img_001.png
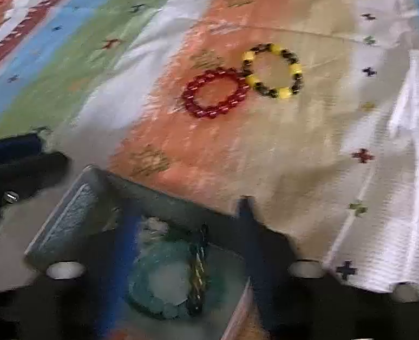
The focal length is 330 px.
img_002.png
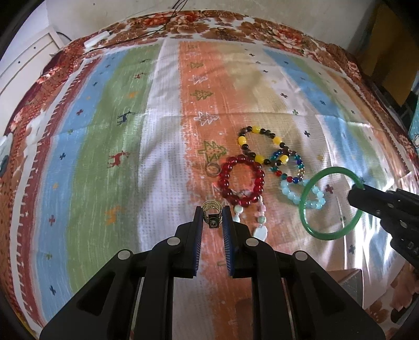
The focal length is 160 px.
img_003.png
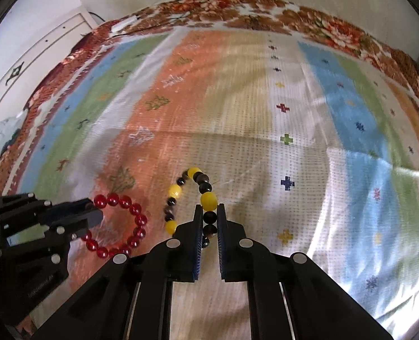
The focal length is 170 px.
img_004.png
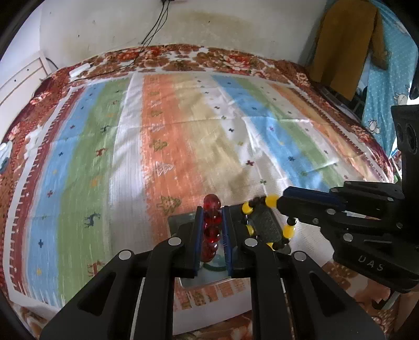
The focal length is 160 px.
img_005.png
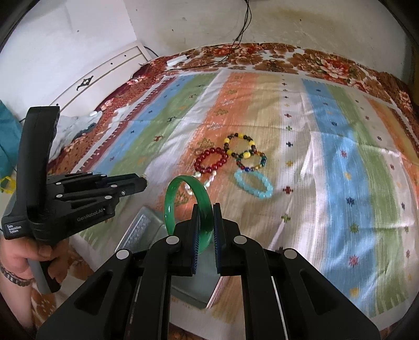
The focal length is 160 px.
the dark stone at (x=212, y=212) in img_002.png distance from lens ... 0.125 metres
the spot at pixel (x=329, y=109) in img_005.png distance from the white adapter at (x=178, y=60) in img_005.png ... 0.955 metres
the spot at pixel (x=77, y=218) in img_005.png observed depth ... 0.084 metres
